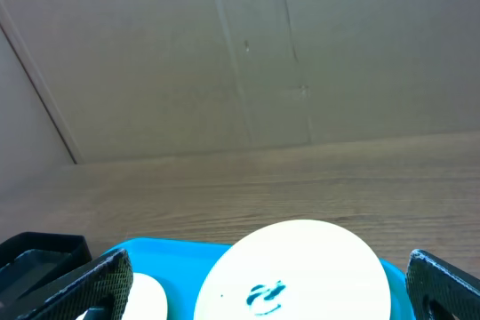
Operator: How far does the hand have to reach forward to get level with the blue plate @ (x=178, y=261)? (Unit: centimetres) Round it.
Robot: approximately 23 centimetres
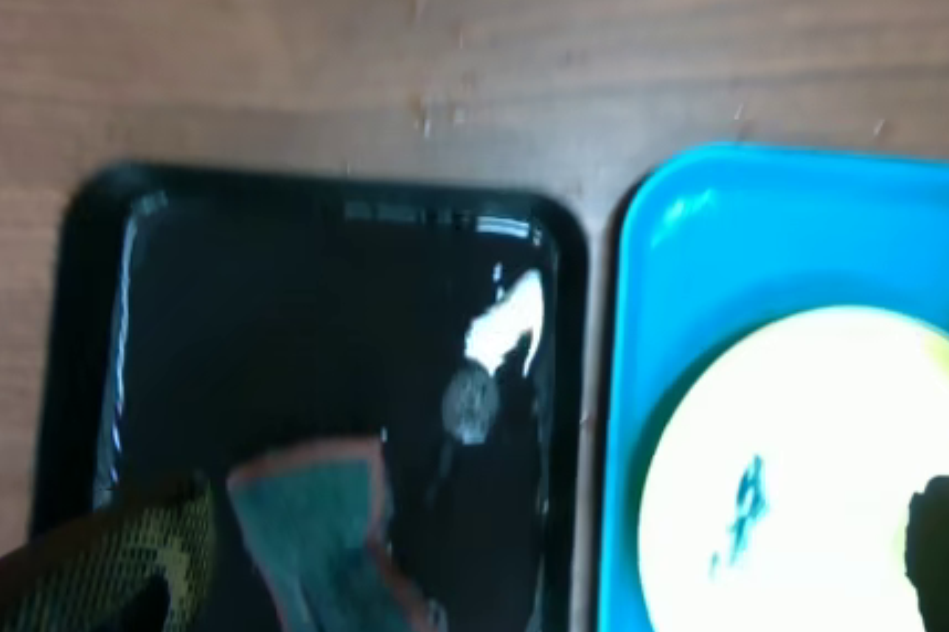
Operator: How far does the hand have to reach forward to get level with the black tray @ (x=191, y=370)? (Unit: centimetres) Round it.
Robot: approximately 16 centimetres
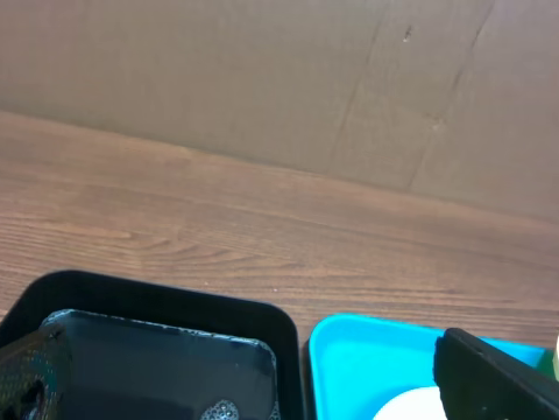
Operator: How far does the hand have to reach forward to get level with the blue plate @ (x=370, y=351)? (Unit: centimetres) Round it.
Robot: approximately 17 centimetres
